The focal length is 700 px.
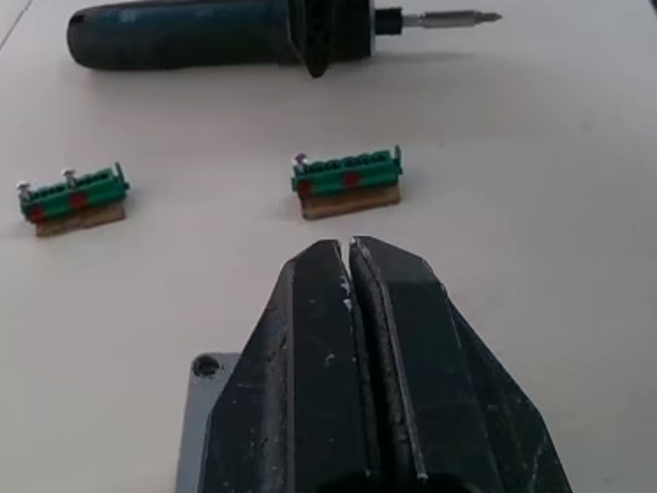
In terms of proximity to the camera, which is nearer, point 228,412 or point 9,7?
point 228,412

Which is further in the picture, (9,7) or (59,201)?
(9,7)

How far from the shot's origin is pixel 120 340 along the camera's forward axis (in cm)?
26.6

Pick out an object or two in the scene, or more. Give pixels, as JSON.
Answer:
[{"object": "box", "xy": [194, 455]}]

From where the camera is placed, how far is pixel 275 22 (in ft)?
1.16

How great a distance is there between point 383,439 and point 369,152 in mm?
270

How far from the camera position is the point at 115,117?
36.1 cm

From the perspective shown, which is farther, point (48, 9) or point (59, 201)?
point (48, 9)

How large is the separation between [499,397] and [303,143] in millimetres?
274

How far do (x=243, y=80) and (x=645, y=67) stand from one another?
20.8cm

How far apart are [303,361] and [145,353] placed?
207 millimetres

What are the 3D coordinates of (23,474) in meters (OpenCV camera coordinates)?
(-0.104, 0.077, 0.232)

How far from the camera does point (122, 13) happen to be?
0.37 meters

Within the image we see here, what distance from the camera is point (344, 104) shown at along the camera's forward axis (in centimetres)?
34.9

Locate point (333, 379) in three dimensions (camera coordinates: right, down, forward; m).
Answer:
(0.000, 0.012, 0.066)

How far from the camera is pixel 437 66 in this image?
367mm

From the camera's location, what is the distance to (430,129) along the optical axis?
33.3 cm

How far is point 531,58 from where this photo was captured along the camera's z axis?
1.208 feet
